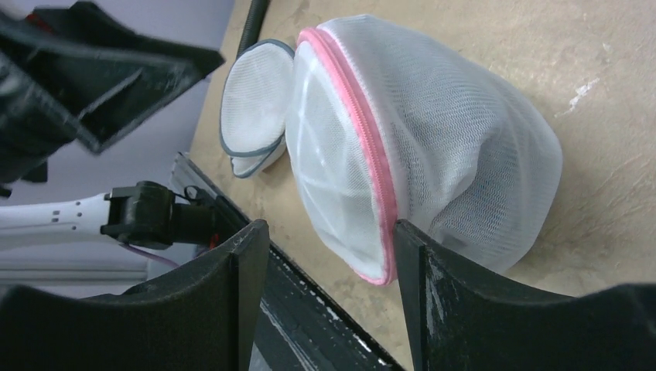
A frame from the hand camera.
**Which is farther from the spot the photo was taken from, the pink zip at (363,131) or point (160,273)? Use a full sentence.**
Between the pink zip at (363,131) and point (160,273), the more distant from the lens is point (160,273).

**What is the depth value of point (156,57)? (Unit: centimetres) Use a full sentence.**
The depth of point (156,57) is 20.6 cm.

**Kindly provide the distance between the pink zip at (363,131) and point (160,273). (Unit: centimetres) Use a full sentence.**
The pink zip at (363,131) and point (160,273) are 72.5 cm apart.

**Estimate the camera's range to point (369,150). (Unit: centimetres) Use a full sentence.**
The distance between the lens and point (369,150) is 13.8 cm.

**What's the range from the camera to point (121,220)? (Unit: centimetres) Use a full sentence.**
Point (121,220) lies at roughly 44.4 cm from the camera.

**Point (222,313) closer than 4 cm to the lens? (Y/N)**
N

